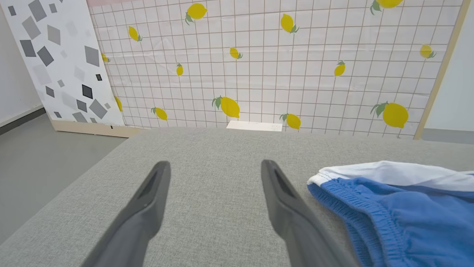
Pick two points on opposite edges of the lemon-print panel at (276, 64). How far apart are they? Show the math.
Actual span ≈ 127.0 cm
Edges: (104, 64), (441, 64)
Apparent span = 441 − 104 = 337 px
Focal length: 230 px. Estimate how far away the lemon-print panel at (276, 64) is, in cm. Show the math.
Distance = focal length × actual span / apparent span = 230 × 127.0 / 337 = 86.7 cm
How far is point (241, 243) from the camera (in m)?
0.23
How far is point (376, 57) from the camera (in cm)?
71.5
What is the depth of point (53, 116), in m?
1.41
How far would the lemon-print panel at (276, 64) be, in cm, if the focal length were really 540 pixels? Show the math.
Distance = focal length × actual span / apparent span = 540 × 127.0 / 337 = 203.5 cm
